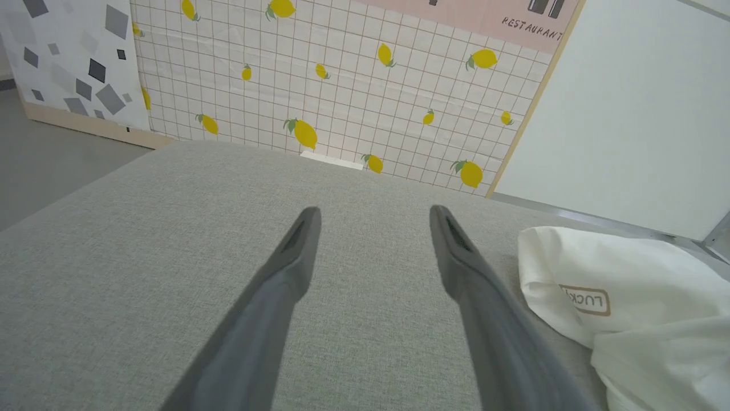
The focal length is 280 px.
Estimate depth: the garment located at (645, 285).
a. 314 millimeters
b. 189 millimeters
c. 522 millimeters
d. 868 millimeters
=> b. 189 millimeters
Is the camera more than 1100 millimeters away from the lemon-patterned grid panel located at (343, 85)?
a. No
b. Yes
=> a. No
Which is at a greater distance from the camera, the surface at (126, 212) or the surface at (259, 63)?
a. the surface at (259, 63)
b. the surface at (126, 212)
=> a. the surface at (259, 63)
